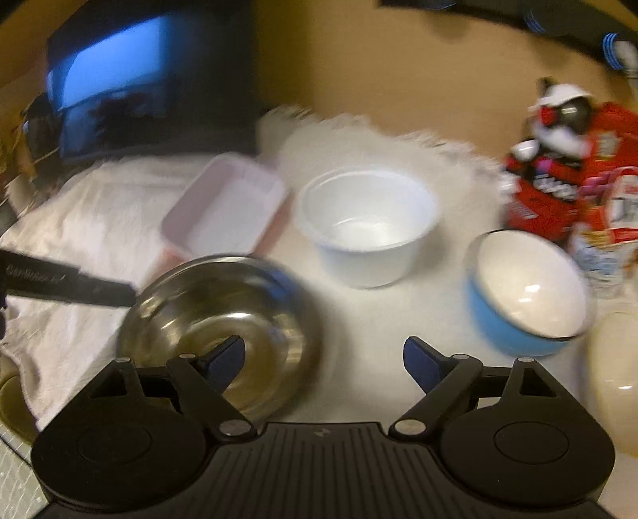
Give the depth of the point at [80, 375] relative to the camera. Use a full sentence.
The point at [80, 375] appears at a camera distance of 229 millimeters.
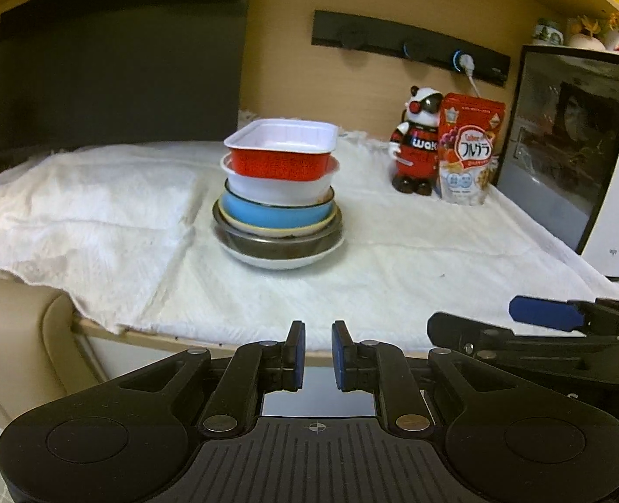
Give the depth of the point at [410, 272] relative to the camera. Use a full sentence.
The point at [410, 272] appears at a camera distance of 444 millimeters.
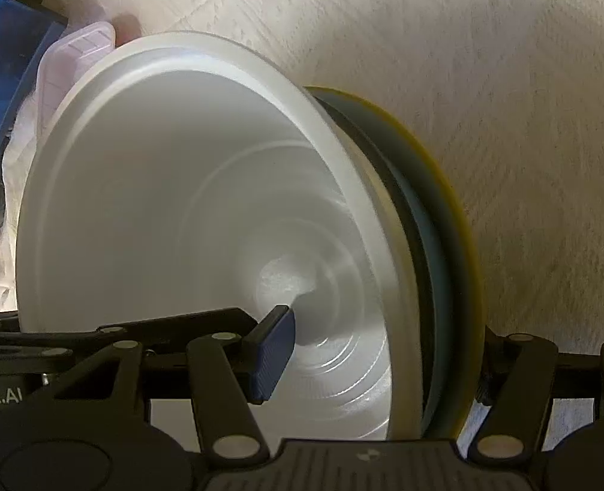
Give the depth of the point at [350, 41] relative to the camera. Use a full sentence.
The point at [350, 41] appears at a camera distance of 223 millimeters.
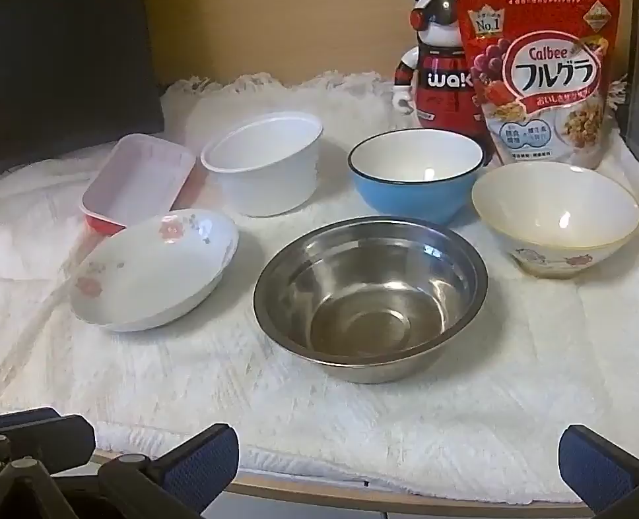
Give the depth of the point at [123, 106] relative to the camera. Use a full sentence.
The point at [123, 106] appears at a camera distance of 670 millimeters.
